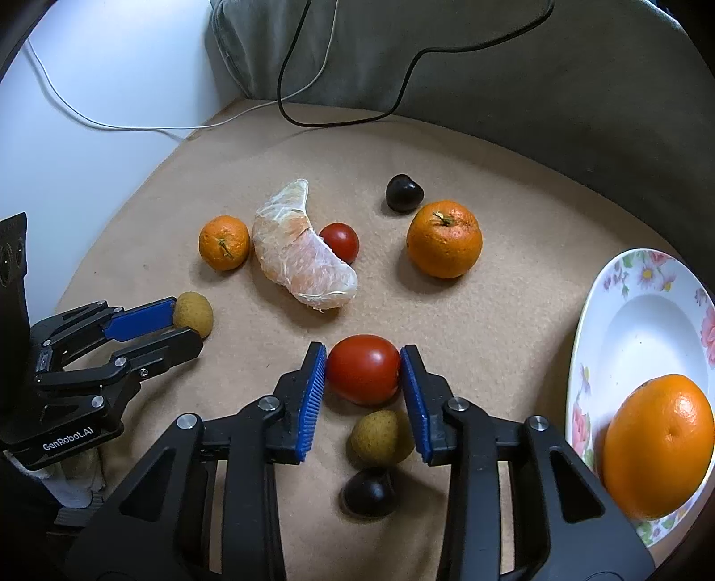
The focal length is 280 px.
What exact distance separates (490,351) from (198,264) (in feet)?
0.665

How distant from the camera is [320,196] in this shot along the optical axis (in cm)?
19.5

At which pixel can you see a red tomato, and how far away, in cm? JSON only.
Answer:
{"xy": [363, 369], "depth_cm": 10.7}

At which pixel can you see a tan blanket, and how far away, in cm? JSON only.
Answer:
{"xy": [514, 313], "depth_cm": 13.1}

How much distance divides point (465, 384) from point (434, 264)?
0.061 m

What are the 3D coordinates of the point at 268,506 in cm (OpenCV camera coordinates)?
(-2.0, 4.9, 4.3)

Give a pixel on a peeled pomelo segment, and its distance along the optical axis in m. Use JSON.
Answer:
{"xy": [300, 255], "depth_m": 0.142}

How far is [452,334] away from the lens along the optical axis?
13.2 cm

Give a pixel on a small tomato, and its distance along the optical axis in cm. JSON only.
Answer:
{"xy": [341, 242], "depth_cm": 14.9}

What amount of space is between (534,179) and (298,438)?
22.8cm

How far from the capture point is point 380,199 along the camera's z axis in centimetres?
18.4

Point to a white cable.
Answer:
(134, 128)

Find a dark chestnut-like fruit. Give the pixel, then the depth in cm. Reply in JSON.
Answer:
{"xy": [405, 192], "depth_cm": 16.4}

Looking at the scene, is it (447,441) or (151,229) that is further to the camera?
(151,229)

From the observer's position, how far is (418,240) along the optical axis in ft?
0.442

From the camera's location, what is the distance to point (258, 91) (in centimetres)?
31.6

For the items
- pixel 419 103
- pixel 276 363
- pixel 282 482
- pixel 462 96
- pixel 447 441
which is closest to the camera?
pixel 447 441

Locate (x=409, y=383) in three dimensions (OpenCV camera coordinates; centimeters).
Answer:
(1.8, 3.7, 9.7)

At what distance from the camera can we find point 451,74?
172 millimetres

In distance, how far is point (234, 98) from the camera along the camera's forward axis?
0.334 metres

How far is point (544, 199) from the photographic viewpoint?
165 millimetres

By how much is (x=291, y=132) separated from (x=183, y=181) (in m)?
0.134

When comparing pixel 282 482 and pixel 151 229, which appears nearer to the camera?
pixel 282 482
